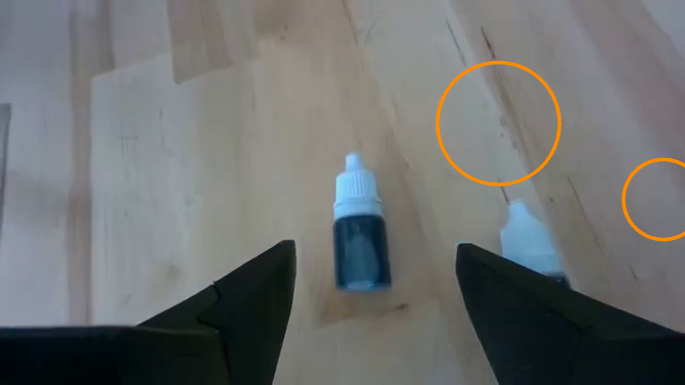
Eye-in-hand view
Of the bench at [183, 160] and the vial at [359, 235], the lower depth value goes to the vial.
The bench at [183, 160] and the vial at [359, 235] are 8.9 cm apart.
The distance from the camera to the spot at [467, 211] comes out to 12.7 cm.
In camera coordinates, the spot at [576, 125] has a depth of 13.1 cm.
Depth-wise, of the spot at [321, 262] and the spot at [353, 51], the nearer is the spot at [321, 262].
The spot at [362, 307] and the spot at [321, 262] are 2.2 cm apart.
